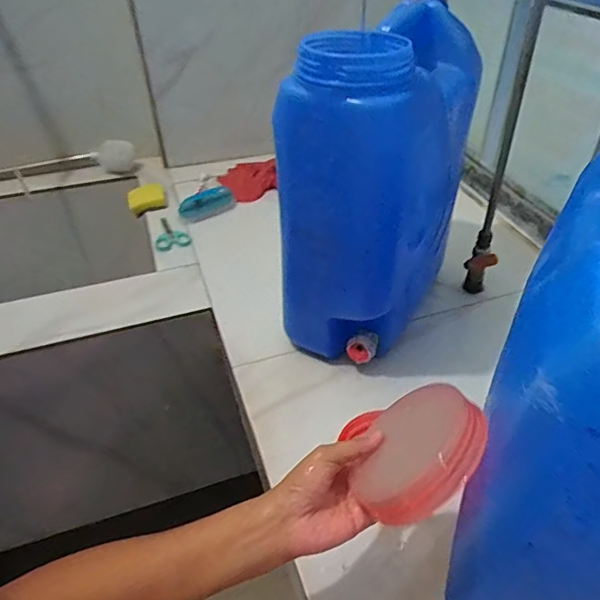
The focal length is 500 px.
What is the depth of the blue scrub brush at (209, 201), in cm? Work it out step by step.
Edges: (178, 213), (232, 195)
True size across the view ≈ 11.8 cm
Size in the image = √((232 − 178)² + (213 − 195)²) = 57 px
Distance = focal length × true size / size in the image = 500 × 11.8 / 57 = 103.5 cm
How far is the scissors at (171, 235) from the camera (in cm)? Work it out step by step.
Edges: (155, 240), (191, 240)
True size across the view ≈ 7.2 cm
Size in the image = 191 − 155 = 36 px
Distance = focal length × true size / size in the image = 500 × 7.2 / 36 = 100.0 cm
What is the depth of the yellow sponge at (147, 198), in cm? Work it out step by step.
Edges: (127, 205), (165, 192)
True size across the view ≈ 8.5 cm
Size in the image = √((165 − 127)² + (205 − 192)²) = 40 px
Distance = focal length × true size / size in the image = 500 × 8.5 / 40 = 106.2 cm
